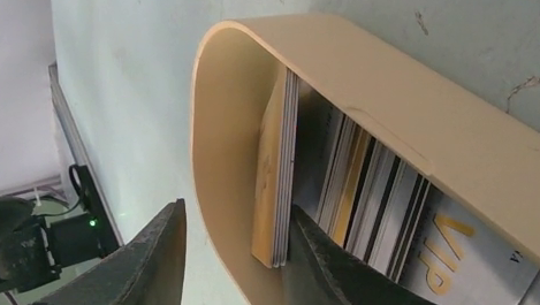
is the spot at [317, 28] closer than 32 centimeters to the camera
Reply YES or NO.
YES.
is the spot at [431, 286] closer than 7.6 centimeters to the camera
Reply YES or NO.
NO.
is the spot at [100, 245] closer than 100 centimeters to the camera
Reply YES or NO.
YES.
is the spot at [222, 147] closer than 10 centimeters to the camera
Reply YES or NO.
NO.
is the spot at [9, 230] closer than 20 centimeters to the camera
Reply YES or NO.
NO.
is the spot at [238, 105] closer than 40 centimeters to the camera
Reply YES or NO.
YES.
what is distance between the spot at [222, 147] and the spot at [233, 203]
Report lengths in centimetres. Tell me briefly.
roughly 2.4 centimeters
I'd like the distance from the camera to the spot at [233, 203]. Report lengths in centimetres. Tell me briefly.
21.1 centimeters from the camera.
